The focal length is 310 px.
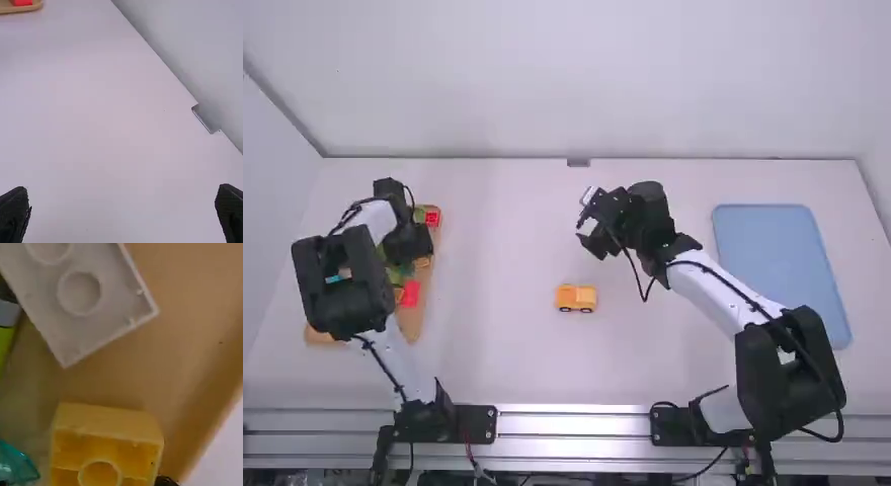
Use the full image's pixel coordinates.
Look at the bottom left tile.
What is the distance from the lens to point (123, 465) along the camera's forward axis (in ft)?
0.29

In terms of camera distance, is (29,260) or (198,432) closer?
(29,260)

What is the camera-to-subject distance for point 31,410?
4.20 inches

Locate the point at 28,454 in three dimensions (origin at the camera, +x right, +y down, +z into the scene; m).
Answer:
(-0.035, 0.034, 0.111)

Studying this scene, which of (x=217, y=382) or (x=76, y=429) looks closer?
(x=76, y=429)

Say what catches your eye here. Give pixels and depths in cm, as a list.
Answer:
- pale plate [59, 263]: 8.4 cm

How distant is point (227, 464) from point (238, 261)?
7.3 cm

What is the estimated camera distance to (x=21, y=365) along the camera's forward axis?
102 mm

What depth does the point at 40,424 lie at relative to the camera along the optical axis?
0.355ft

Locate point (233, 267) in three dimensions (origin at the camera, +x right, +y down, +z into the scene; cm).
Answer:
(3.3, -2.9, 10.0)

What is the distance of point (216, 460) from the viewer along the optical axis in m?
0.12

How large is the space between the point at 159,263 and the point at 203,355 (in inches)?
1.29

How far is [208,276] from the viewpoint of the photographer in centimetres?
10.0

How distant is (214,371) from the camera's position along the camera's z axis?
0.351 feet

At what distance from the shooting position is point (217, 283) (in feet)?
0.33

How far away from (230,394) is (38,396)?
65 mm
